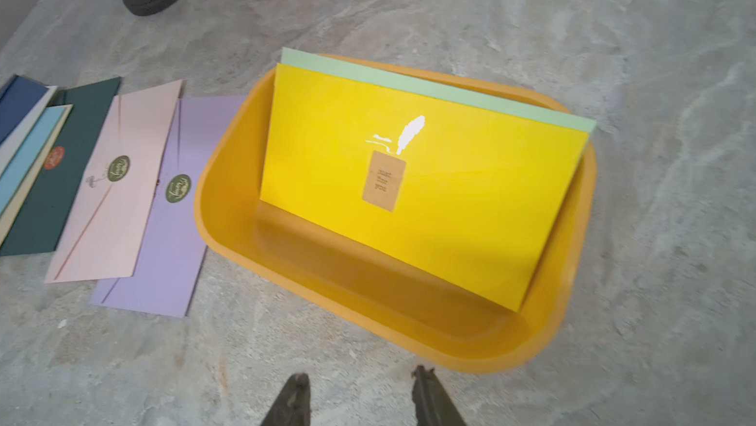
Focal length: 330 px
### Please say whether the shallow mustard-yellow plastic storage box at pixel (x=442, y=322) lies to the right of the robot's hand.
yes

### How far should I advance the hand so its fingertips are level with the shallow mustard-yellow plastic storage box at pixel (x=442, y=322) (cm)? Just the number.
10.7

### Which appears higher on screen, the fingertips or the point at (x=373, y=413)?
the fingertips

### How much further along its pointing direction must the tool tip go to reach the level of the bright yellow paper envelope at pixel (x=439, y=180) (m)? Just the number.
0.138

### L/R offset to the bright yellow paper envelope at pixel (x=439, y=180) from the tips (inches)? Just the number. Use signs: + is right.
2.0

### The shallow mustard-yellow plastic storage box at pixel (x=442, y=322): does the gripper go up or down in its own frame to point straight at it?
down

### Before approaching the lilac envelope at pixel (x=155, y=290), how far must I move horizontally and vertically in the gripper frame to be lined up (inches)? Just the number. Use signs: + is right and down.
[-7.4, 4.4]

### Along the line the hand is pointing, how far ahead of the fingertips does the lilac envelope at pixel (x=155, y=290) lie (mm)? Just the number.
166

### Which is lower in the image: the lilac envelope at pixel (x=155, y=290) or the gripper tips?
the gripper tips

